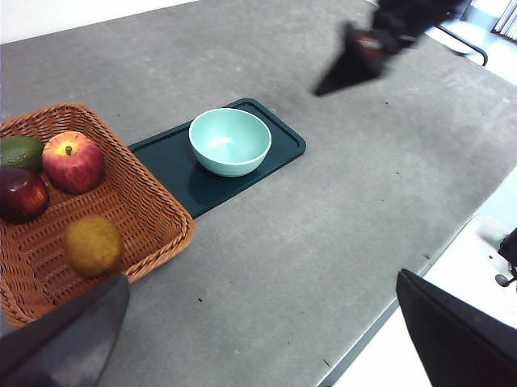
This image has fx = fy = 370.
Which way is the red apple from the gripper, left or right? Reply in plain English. Left, judging by the image.
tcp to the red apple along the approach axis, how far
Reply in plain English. The red apple: 320 mm.
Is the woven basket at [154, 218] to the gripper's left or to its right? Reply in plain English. Left.
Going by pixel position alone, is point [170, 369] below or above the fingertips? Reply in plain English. Point [170, 369] appears below the fingertips in the photo.
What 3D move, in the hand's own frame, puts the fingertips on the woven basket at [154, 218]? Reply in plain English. Go 137 mm to the left, 117 mm down and 310 mm forward.
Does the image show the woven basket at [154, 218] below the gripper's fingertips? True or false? False.
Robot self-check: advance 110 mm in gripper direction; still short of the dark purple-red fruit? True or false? True.
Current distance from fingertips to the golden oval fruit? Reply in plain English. approx 328 mm
